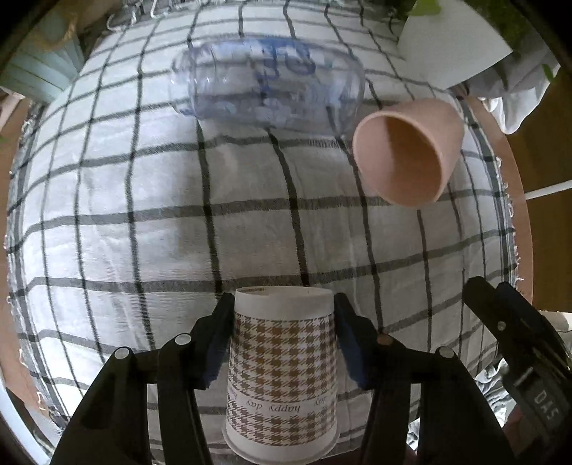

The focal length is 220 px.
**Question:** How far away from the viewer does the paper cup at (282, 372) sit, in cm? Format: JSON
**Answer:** {"answer_cm": 7.7}

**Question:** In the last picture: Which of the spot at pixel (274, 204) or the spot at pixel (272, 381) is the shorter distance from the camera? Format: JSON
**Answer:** {"answer": "spot at pixel (272, 381)"}

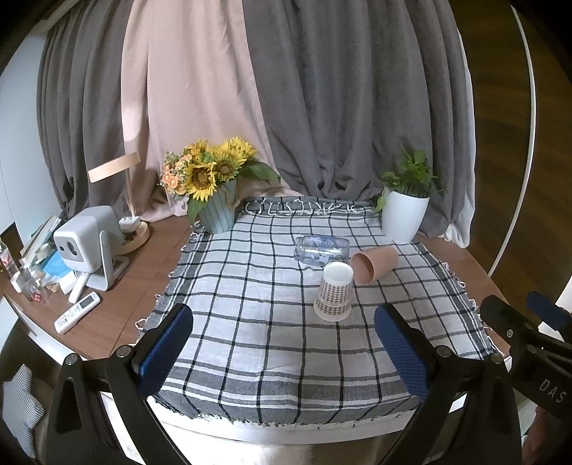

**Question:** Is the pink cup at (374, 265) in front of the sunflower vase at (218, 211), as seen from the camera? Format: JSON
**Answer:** {"answer": true}

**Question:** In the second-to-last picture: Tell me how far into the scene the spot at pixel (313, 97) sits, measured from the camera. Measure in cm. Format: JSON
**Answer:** {"answer_cm": 10.5}

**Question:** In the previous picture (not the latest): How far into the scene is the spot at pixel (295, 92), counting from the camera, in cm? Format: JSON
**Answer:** {"answer_cm": 10.3}

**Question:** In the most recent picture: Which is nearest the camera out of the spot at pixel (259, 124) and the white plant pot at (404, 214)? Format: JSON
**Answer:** {"answer": "white plant pot at (404, 214)"}

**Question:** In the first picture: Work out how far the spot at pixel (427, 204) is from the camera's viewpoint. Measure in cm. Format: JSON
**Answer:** {"answer_cm": 12.6}

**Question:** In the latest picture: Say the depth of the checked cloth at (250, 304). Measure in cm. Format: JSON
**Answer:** {"answer_cm": 41.7}

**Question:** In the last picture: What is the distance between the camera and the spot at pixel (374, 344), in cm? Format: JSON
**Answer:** {"answer_cm": 32.8}

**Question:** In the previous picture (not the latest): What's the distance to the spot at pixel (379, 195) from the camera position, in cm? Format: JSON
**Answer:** {"answer_cm": 16.2}

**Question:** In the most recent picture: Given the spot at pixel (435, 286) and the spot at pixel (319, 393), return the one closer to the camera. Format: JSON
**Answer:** {"answer": "spot at pixel (319, 393)"}

